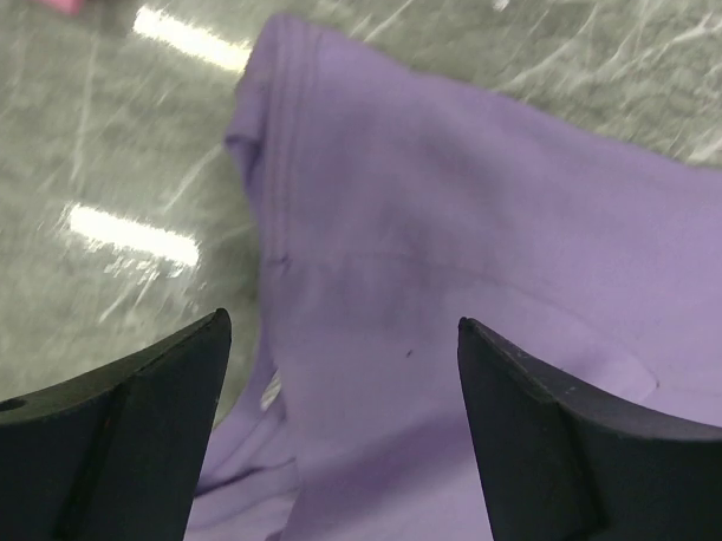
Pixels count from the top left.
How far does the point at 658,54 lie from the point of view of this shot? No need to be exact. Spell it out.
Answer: Twenty centimetres
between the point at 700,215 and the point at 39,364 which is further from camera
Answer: The point at 700,215
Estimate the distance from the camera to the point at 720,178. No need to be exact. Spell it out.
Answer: Twenty-three centimetres
